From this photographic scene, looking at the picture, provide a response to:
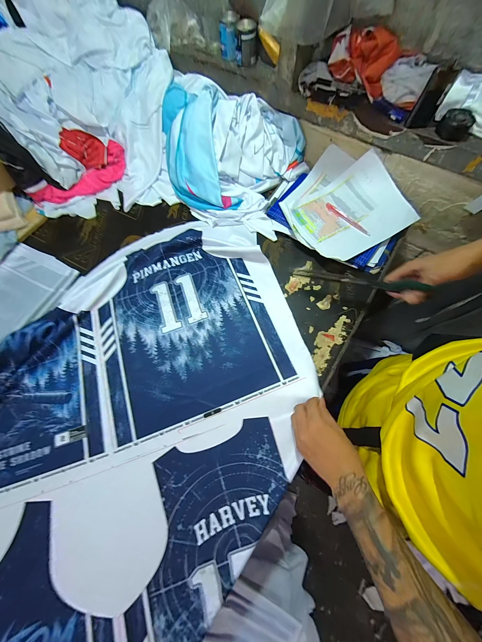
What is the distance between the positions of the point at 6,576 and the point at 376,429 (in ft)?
2.213

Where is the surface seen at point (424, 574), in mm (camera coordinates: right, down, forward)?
(209, 289, 256)

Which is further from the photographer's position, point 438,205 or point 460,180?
point 438,205

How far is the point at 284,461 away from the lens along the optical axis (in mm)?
426

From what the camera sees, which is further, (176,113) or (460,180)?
(176,113)

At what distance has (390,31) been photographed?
1.394ft

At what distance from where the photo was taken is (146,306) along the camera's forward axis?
554 millimetres

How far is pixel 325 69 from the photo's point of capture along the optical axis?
1.671ft

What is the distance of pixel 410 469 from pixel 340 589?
1.138m

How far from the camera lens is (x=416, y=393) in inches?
11.86

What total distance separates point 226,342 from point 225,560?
1.248ft

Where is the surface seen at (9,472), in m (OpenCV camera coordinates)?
(-0.454, 0.297, 0.441)

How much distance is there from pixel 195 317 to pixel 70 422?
0.336 m

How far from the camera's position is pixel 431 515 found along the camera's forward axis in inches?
10.16

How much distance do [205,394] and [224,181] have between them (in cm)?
56.2

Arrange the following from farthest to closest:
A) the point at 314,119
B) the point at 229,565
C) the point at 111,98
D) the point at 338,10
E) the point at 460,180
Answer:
the point at 111,98 → the point at 314,119 → the point at 460,180 → the point at 338,10 → the point at 229,565

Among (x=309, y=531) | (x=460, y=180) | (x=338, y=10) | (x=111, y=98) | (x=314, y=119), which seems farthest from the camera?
(x=309, y=531)

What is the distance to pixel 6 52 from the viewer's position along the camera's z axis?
57.2 cm

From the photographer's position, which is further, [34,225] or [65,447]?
[34,225]

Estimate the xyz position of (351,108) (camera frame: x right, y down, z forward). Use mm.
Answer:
(247, -477, 504)

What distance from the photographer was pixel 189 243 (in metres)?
0.591

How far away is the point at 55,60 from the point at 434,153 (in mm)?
974

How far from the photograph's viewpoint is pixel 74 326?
1.753 ft
